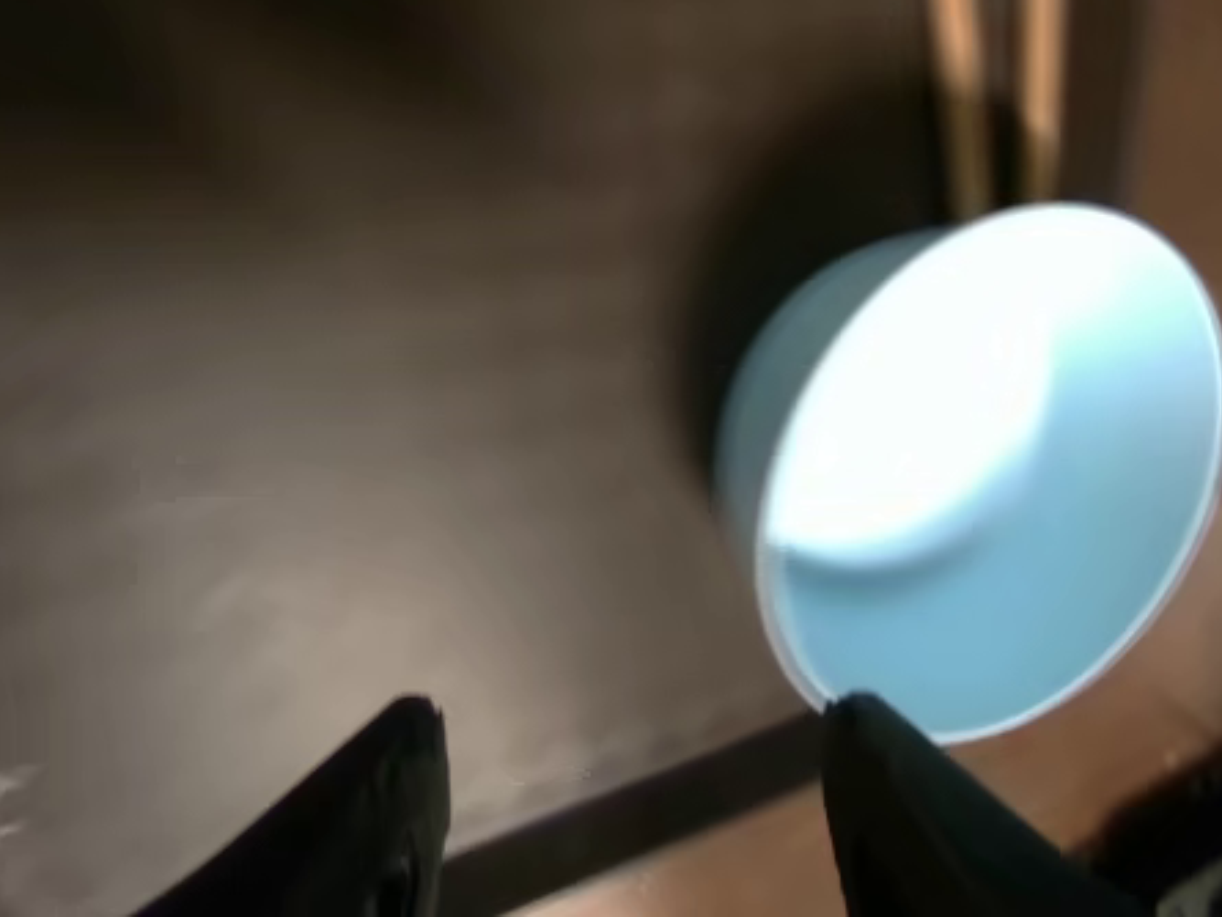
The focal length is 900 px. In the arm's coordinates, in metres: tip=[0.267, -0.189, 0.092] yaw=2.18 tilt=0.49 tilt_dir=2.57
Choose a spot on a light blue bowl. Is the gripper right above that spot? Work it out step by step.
Light blue bowl: at (965, 624)
Where the gripper would land: (401, 461)
Error right in the picture: about 0.133 m
Error up in the picture: about -0.052 m
Picture right, in the arm's axes = (cos(yaw), sin(yaw)) = (cos(2.18), sin(2.18)) = (-0.572, 0.820)
Picture up, in the arm's axes = (-sin(yaw), cos(yaw)) = (-0.820, -0.572)
Move = error right * picture right + error up * picture up = 0.133 * (-0.572, 0.820) + (-0.052) * (-0.820, -0.572) = (-0.033, 0.139) m
Target = tip + move = (0.267, -0.189) + (-0.033, 0.139) = (0.234, -0.050) m
Distance to move = sqrt((-0.033)^2 + 0.139^2) = 0.143 m
Lined up (within 0.02 m)? 0.143 >= 0.02, so no
